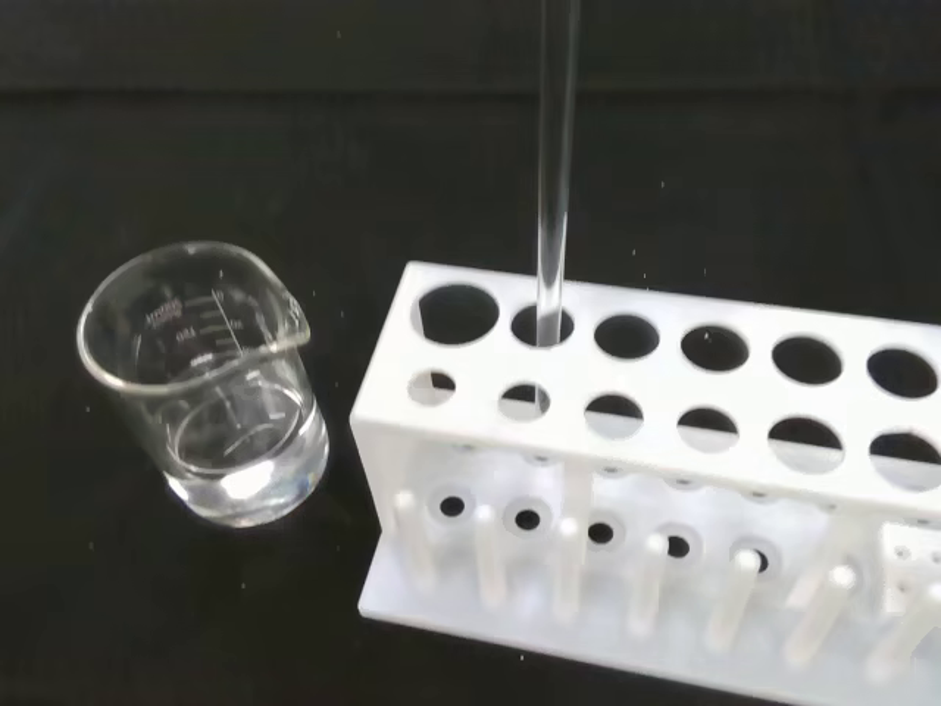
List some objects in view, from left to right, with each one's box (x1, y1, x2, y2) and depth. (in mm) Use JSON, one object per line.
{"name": "glass beaker", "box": [76, 243, 328, 527], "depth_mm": 358}
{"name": "white test tube rack", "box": [351, 263, 941, 706], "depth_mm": 350}

